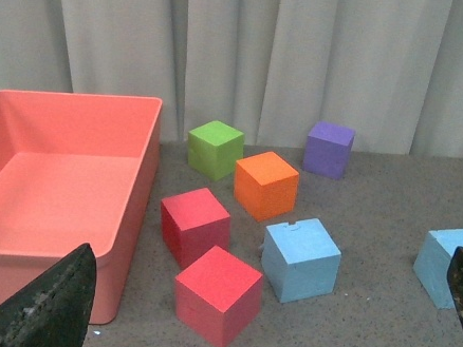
The real width of the purple cube located at <330, 140> is roughly 6.4 cm.
In reality, the pink cube located at <217, 292> is 8.3 cm wide.
